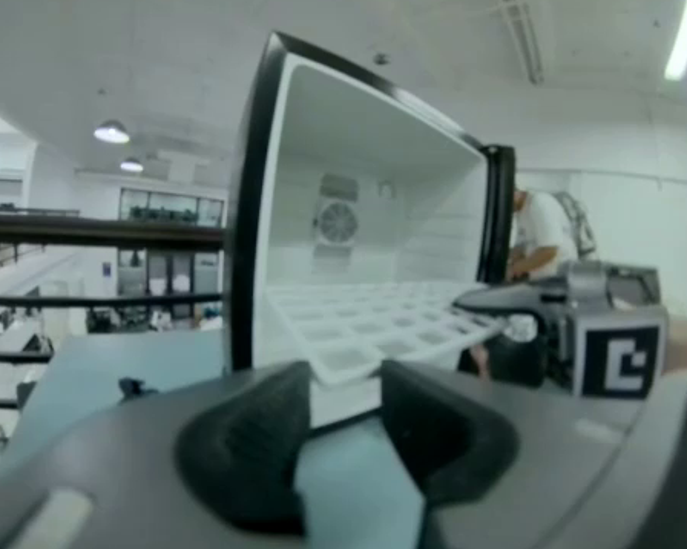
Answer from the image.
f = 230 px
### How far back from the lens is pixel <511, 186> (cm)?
34.1 cm

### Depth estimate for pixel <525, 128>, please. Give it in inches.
75.7 in

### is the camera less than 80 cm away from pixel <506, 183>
yes

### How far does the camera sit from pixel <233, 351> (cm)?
20.4 cm

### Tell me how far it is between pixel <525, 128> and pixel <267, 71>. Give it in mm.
3154 mm

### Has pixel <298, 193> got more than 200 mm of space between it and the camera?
yes

